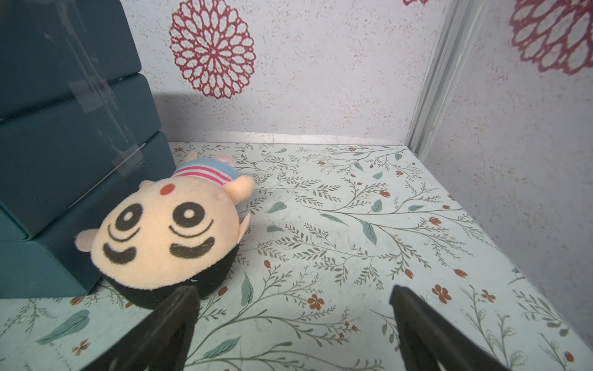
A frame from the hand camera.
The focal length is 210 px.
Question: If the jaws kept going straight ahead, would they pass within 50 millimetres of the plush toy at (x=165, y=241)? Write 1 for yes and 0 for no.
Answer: 0

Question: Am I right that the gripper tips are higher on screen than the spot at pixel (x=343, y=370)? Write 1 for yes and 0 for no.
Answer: 1

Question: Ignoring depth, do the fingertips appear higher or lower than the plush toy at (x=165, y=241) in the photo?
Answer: lower

